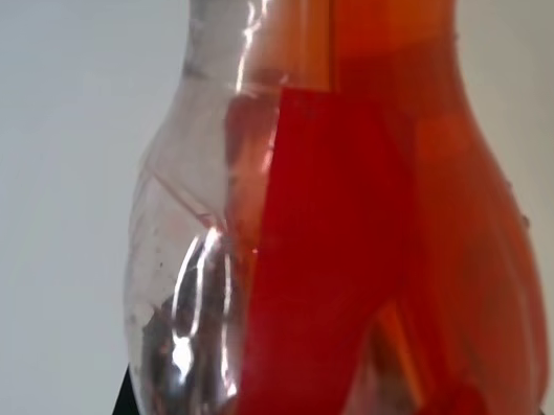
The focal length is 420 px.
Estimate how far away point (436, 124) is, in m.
0.218
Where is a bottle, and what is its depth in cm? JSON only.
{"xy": [344, 32], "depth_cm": 22.3}
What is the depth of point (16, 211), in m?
0.270
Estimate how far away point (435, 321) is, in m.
0.175
